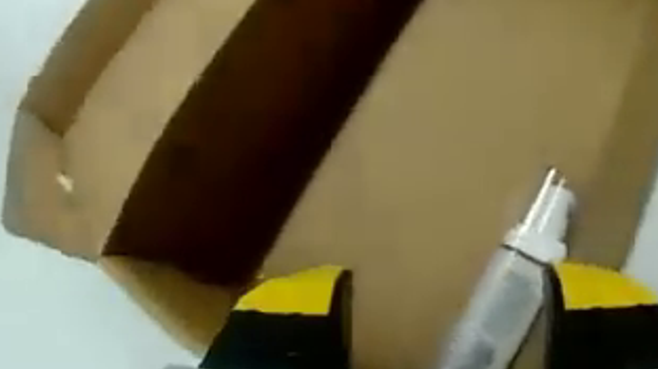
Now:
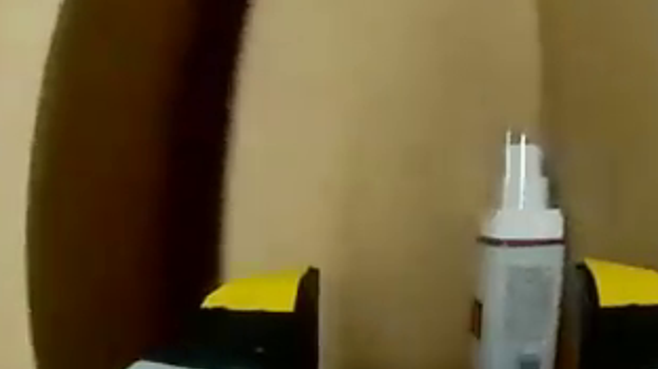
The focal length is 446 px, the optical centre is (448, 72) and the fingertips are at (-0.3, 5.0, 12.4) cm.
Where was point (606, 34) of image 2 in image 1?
[643, 117]
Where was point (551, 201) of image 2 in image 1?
[565, 237]
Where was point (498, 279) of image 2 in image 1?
[494, 281]
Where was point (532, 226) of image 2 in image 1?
[541, 249]
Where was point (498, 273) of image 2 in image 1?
[497, 276]
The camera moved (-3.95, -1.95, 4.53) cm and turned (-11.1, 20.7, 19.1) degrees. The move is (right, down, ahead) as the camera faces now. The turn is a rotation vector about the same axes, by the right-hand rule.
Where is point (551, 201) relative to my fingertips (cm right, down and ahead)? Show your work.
In image 1: (565, 237)
Lens distortion: too large to triangulate
Estimated depth ≈ 16.4 cm
Right of the camera ≈ 4.0 cm
Down from the camera ≈ 5.0 cm
From the fingertips = (right, down, depth) − fingertips = (4.0, 5.0, 16.4) − (-0.3, 5.0, 12.4) = (4.3, 0.0, 4.0) cm
If I closed now, would that point be between the fingertips? no
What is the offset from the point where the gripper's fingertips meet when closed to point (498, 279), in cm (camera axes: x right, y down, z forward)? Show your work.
In image 1: (494, 281)
Lens distortion: large, but it has little effect on this depth
Corrected for the turn = (494, 281) rotated by (11.1, -20.7, -19.1) degrees = (384, 186)
Parallax in x = 384 − 498 = -114 px
Pixels from centre = 384 − 448 = -64 px
Depth = (focal length × move right − pixels from centre × move ahead) ÷ parallax = (446 × (-3.95) − (-64) × 4.53) ÷ (-114) = (-1761.7 − (-289.92)) ÷ (-114) = -1471.78 ÷ (-114) = 12.9 cm
Right of the camera ≈ 1.6 cm
Down from the camera ≈ 6.5 cm
From the fingertips = (right, down, depth) − fingertips = (1.6, 6.5, 12.9) − (-0.3, 5.0, 12.4) = (1.9, 1.5, 0.5) cm
If I closed now, would that point be between the fingertips? maybe
